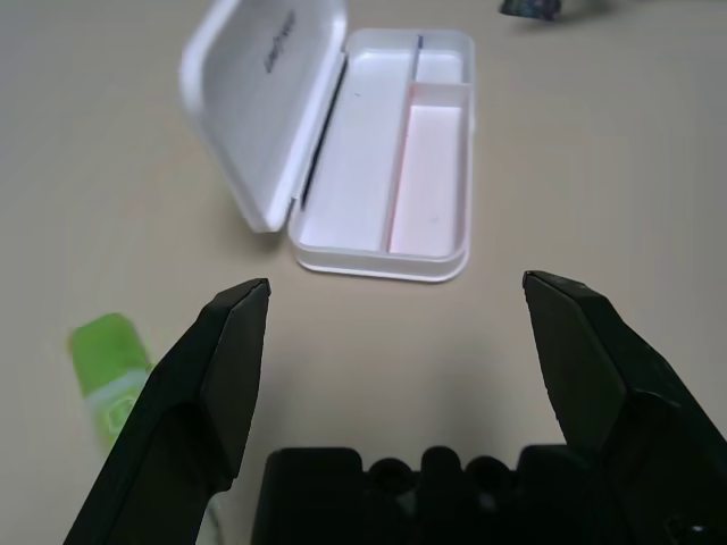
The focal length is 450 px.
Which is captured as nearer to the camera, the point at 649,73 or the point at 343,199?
the point at 343,199

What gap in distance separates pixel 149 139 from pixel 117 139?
2.1cm

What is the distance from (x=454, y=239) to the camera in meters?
0.22

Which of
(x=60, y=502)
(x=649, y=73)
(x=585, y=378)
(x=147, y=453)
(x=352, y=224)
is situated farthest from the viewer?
(x=649, y=73)

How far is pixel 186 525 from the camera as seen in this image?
0.256ft

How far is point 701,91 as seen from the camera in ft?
0.95

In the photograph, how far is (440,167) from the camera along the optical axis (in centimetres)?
24.9

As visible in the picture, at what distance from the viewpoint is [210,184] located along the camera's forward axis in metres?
0.25

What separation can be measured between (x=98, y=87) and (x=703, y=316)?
1.255 ft

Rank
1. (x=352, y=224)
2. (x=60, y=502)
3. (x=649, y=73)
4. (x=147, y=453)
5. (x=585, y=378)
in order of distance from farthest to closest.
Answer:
(x=649, y=73) → (x=352, y=224) → (x=60, y=502) → (x=585, y=378) → (x=147, y=453)

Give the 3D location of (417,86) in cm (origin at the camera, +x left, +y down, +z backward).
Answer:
(-3.4, -11.3, -27.4)

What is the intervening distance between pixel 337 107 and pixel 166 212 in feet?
0.40

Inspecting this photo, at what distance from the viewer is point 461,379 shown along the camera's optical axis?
0.18 m

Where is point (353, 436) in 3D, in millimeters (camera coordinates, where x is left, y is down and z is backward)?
(3, 64, -173)

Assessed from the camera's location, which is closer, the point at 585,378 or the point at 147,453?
the point at 147,453

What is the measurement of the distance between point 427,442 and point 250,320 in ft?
0.32

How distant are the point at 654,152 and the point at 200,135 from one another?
0.25 metres

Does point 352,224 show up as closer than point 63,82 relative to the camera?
Yes

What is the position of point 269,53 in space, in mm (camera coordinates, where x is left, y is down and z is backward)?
(43, -102, -209)

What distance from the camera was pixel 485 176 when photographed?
0.813 ft

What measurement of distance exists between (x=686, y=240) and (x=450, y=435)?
158mm

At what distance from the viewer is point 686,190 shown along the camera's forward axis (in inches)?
9.46

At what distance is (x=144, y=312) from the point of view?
0.681 ft
